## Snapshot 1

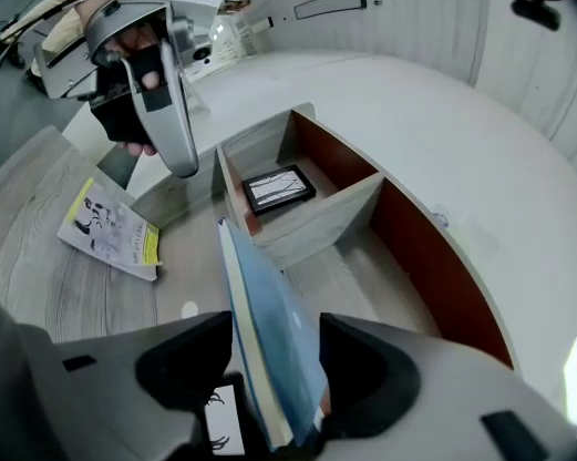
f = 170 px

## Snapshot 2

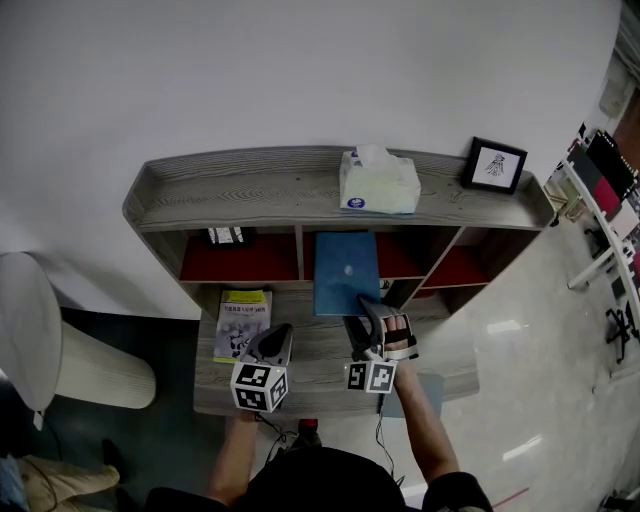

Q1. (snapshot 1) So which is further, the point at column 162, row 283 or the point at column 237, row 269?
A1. The point at column 162, row 283.

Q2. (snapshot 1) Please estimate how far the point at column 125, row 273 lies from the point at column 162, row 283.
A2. 0.100 m.

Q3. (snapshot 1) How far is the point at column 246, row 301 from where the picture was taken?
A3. 0.097 m.

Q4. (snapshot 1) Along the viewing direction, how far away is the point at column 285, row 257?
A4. 0.279 m.

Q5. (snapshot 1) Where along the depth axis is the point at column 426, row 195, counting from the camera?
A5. 0.328 m.

